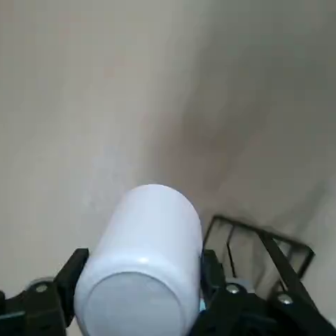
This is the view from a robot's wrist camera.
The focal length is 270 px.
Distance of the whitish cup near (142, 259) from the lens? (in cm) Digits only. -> 12
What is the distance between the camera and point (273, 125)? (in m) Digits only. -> 0.33
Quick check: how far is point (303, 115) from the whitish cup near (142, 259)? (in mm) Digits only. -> 288
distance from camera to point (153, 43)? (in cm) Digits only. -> 32
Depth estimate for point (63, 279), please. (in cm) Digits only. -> 11
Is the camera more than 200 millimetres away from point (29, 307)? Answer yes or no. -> no
